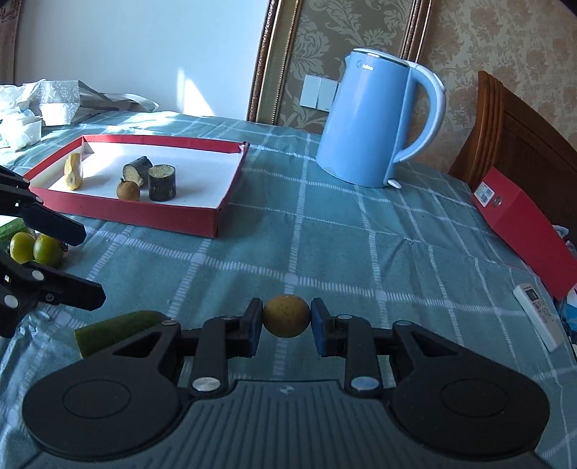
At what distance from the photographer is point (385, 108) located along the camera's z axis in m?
0.37

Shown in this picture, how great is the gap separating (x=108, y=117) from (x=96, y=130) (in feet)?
0.34

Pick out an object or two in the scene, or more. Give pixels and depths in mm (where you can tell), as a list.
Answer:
- blue kettle (368, 123): 393 mm
- round brown fruit (287, 321): 132 mm
- remote (541, 318)
- red box (523, 224)
- tray (144, 220): 252 mm

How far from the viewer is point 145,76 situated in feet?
2.23

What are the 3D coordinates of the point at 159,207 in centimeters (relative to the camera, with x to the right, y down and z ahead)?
(-12.2, -3.1, 24.0)

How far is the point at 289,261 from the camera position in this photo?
26.5 cm

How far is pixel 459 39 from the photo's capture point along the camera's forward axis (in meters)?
0.51

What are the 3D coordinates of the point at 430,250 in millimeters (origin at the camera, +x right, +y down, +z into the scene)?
(192, 14, 323)

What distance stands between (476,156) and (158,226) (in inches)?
30.96

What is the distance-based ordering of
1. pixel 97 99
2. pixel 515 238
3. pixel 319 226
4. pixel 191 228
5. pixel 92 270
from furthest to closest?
pixel 97 99 → pixel 515 238 → pixel 319 226 → pixel 191 228 → pixel 92 270

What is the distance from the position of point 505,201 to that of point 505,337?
26.9 centimetres

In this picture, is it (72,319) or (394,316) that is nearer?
(72,319)

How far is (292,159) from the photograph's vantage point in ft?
1.56

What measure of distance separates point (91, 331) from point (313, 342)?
158 millimetres

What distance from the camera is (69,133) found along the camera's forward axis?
44.2 centimetres

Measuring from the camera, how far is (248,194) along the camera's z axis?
0.35 meters

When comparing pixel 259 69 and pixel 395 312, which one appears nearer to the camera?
pixel 395 312

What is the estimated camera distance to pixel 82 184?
0.29 meters
